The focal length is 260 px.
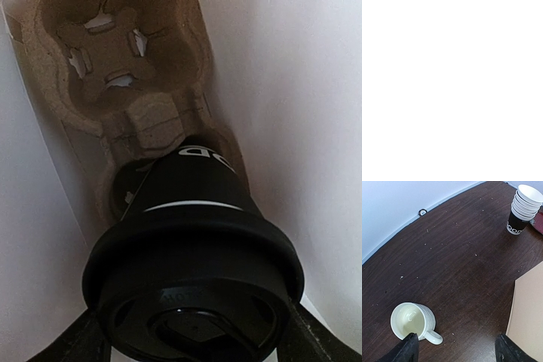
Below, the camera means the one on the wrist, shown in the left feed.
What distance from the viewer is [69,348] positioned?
5.8 centimetres

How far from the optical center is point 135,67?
14.2 cm

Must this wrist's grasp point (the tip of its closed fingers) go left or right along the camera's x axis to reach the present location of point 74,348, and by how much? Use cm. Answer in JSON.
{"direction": "left", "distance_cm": 3.6}

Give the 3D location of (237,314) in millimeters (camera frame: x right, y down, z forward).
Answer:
(17, 41, 69)

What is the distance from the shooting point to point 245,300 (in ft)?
0.220

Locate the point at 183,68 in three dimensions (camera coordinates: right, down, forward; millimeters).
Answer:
(1, -67, 143)

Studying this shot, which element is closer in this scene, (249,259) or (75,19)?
(249,259)

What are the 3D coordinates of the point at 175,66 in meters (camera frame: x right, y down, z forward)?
(-0.004, -0.069, 0.143)

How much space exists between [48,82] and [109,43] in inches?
1.70

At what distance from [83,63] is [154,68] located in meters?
0.044

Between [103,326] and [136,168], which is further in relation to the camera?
[136,168]

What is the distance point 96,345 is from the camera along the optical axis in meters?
0.068

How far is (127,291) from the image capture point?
64 millimetres

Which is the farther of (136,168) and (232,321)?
(136,168)

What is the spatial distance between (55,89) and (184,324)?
12.5 centimetres

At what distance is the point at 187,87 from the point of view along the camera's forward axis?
147mm

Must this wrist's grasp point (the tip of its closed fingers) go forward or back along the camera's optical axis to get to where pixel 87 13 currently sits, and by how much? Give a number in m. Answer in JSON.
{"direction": "forward", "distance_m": 0.028}

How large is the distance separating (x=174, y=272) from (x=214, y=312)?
0.79 inches

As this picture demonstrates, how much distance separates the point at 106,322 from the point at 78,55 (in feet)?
0.451

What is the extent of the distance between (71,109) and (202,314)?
0.118 metres

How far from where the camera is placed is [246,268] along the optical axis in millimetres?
65

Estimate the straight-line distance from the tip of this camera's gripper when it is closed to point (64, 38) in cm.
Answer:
15.8

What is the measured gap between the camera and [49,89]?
11.9 centimetres

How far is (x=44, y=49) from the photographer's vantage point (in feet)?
0.363

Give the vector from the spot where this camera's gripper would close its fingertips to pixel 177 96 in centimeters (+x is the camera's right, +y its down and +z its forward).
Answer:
(-0.7, -10.4, 5.6)
